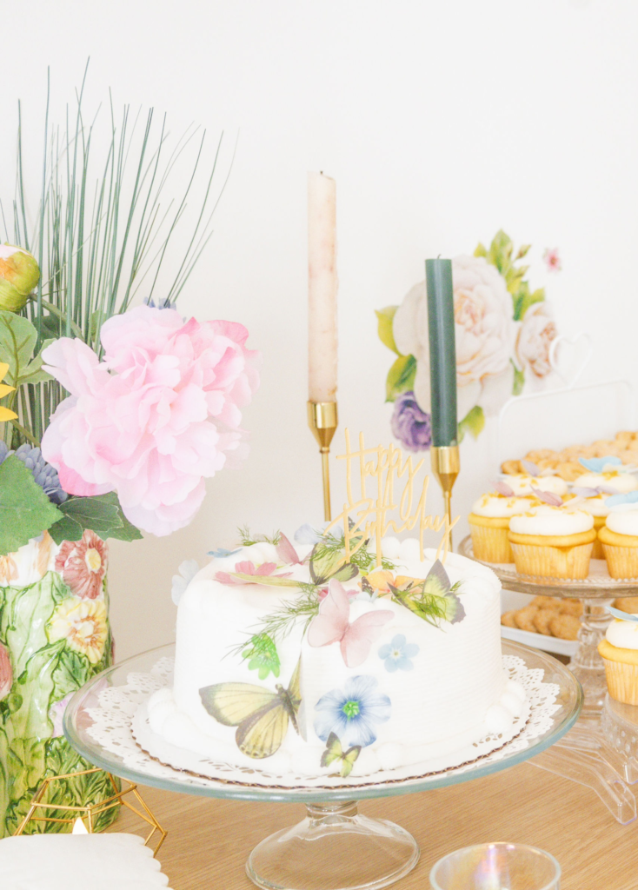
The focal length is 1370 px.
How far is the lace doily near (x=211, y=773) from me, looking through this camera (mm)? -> It's roughly 826 mm from the lens.
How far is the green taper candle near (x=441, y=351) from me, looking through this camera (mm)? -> It's roughly 1125 mm from the lens.
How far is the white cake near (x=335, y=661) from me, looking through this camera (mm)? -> It's roughly 832 mm from the lens.
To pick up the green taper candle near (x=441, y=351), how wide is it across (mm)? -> Something like 21 mm.
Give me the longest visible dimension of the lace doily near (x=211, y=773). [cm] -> close to 28.5 cm
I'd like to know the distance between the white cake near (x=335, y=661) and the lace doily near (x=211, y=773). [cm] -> roughly 10.1 cm
